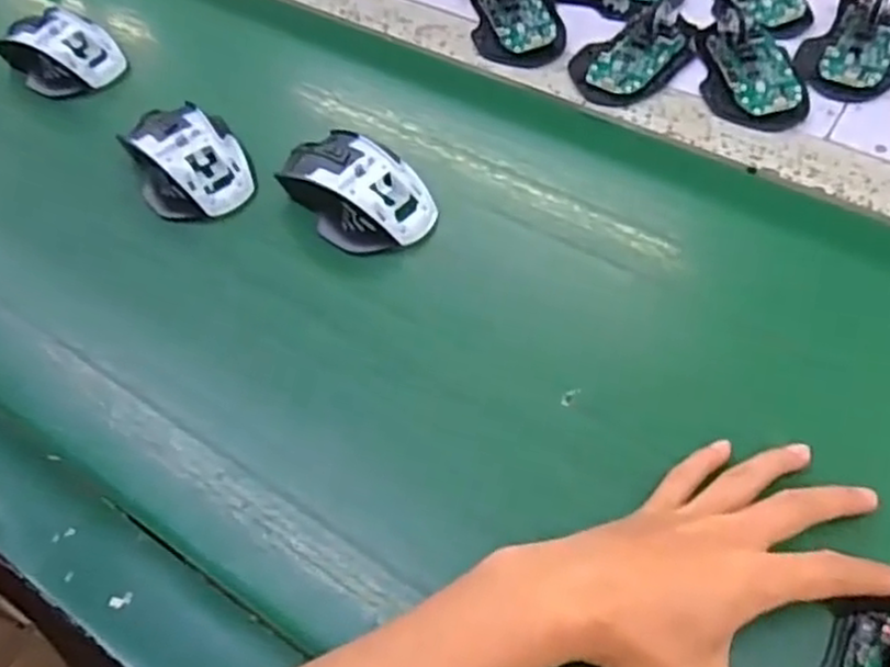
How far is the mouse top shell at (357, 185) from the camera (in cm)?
52.8
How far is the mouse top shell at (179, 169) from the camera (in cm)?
55.4
